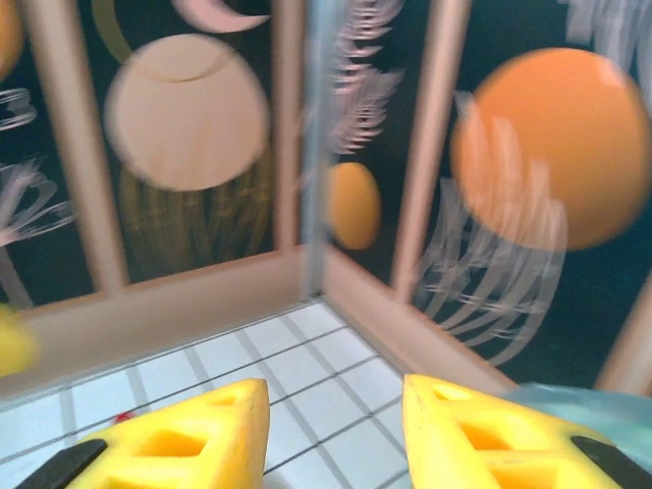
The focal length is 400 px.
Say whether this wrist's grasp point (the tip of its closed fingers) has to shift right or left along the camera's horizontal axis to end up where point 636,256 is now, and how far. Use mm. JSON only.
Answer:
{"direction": "right", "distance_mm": 316}

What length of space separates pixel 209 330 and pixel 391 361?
0.361 m

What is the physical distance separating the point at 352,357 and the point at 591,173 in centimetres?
49.2

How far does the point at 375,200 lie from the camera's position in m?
0.737

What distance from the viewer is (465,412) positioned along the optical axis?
71mm

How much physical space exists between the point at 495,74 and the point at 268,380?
574 millimetres

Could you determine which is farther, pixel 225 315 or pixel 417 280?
pixel 225 315

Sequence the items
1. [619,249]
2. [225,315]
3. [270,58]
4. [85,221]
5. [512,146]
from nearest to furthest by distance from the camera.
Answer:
[619,249] < [512,146] < [85,221] < [270,58] < [225,315]

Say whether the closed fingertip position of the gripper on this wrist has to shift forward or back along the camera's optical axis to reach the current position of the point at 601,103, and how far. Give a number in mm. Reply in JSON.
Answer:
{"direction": "forward", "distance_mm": 310}

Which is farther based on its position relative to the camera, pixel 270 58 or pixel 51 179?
pixel 270 58

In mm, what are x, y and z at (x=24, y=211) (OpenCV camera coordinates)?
(-448, -56, 594)

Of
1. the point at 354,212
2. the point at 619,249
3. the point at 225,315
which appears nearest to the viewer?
the point at 619,249

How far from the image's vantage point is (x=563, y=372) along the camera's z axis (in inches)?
19.72

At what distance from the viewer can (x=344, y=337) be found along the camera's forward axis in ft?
2.633

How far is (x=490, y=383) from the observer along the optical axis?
602 millimetres

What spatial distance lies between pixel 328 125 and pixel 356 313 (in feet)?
1.290

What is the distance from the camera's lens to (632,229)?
1.328 feet

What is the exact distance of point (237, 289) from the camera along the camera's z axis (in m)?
0.862

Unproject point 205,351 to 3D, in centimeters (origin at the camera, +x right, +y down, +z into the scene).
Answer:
(-22.4, 19.2, 74.7)

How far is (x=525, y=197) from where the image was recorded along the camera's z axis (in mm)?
494

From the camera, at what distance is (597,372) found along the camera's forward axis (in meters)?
0.466

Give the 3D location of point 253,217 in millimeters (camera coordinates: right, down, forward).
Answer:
(-147, -63, 817)

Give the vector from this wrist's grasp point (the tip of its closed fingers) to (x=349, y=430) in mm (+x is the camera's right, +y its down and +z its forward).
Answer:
(35, 243, 520)

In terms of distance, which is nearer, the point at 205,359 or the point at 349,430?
the point at 349,430

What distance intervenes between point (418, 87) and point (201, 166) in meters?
0.390

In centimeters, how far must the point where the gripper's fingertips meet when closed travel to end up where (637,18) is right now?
46.4

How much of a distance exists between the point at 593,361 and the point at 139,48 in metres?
0.738
